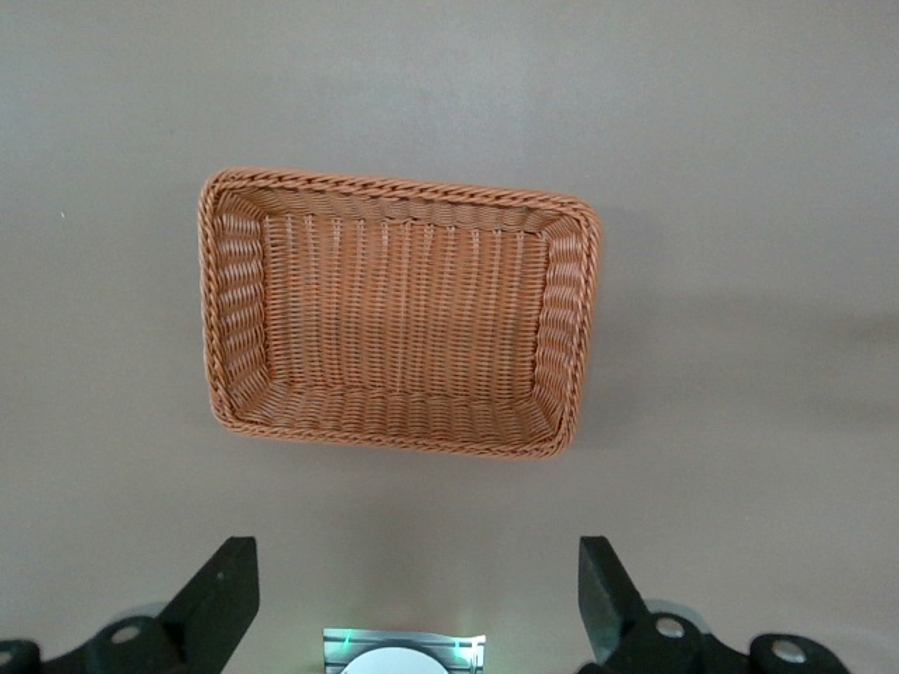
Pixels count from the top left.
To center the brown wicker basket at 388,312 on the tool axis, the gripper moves 5.6 cm left and 5.9 cm up.
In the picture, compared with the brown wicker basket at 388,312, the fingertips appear lower.
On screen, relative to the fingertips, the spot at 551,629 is lower.
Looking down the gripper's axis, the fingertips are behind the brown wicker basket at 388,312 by 38.8 cm.
